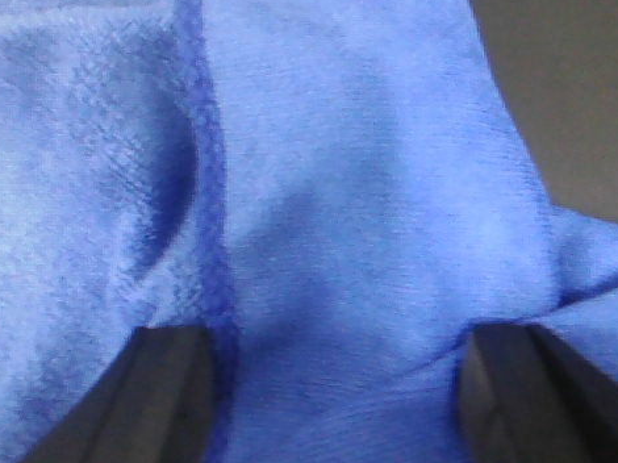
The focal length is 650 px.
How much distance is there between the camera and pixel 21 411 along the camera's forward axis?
120 millimetres

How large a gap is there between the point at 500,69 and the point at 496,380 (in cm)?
7.7

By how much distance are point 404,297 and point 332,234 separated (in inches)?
0.68

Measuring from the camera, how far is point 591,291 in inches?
4.89

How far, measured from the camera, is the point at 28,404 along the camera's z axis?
12.1 centimetres

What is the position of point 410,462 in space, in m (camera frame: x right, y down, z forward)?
(0.017, 0.039, 0.112)

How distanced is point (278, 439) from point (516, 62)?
94 mm

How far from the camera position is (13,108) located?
0.125 m

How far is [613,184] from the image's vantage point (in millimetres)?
136

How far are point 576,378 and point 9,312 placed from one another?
0.097 m

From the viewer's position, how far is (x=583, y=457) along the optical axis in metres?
0.081

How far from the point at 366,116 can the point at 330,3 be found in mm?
25

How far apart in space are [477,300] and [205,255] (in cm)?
4.9

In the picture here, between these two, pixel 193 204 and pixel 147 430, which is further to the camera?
pixel 193 204

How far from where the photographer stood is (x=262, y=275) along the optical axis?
11.7 centimetres

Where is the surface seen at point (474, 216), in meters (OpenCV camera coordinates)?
(0.030, -0.003, 0.118)

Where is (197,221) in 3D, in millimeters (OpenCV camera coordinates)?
(-20, -2, 117)

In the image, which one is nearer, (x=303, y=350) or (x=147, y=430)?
(x=147, y=430)

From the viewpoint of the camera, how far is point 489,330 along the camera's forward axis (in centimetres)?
10.7

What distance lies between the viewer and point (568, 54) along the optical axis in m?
0.141
